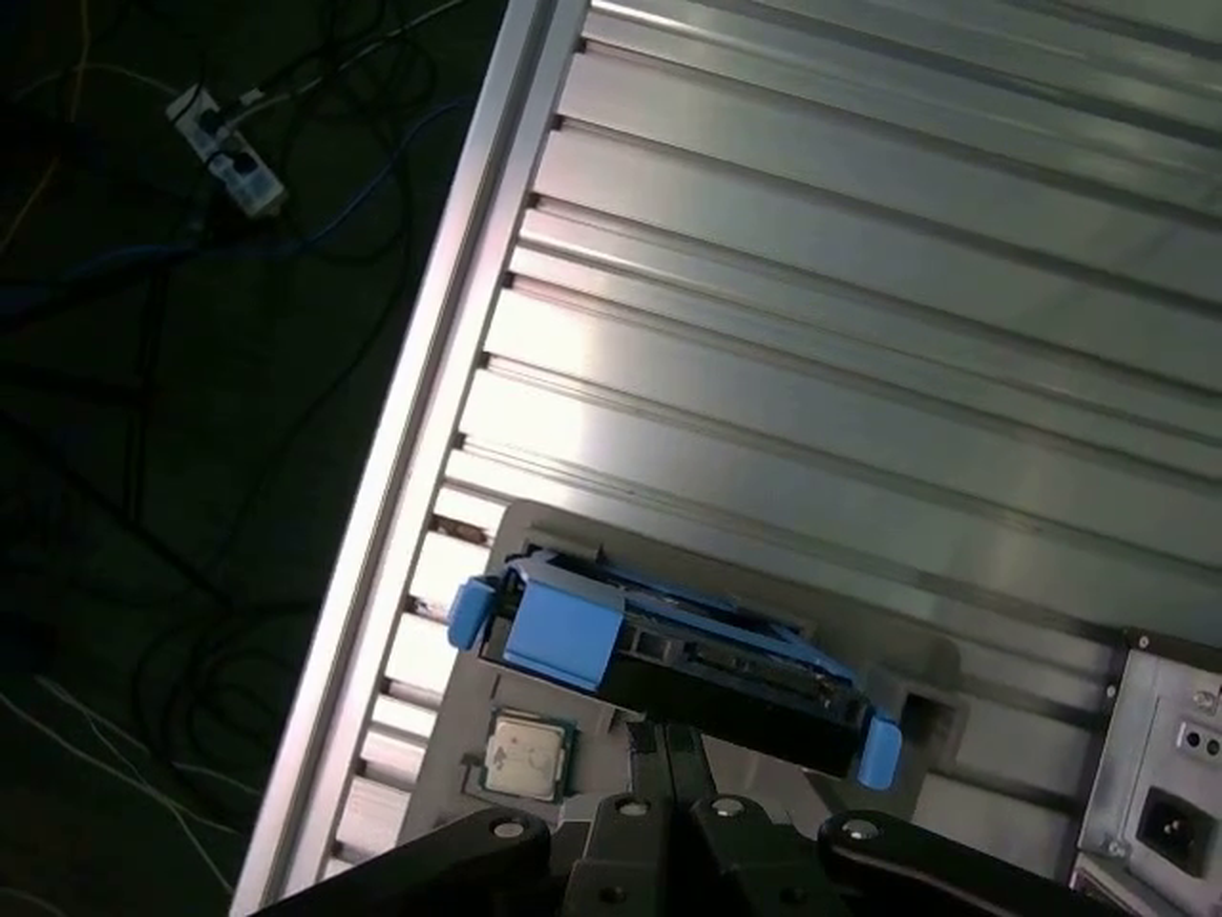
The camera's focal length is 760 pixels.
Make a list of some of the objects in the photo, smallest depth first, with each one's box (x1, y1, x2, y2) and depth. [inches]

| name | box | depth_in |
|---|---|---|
| black cable | [130, 258, 414, 823] | 46.4 |
| black cable | [130, 598, 321, 829] | 46.4 |
| white power strip | [166, 88, 286, 218] | 46.6 |

